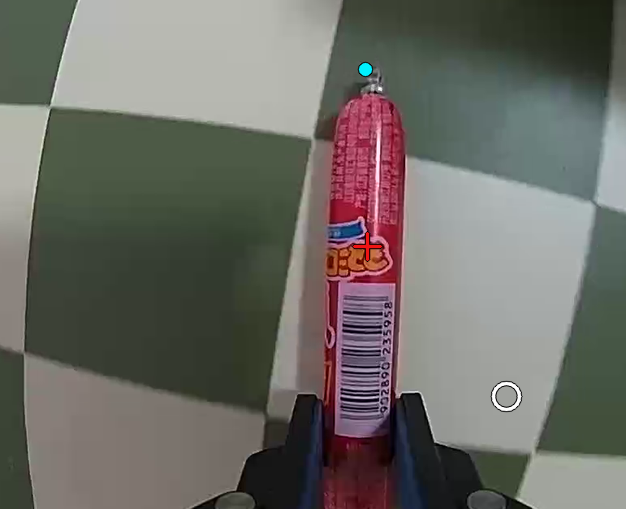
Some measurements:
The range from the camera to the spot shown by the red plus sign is 11.2 centimetres.
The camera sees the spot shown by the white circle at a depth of 13.0 centimetres.
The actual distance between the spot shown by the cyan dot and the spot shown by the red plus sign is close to 4.8 centimetres.
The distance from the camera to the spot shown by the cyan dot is 12.4 centimetres.
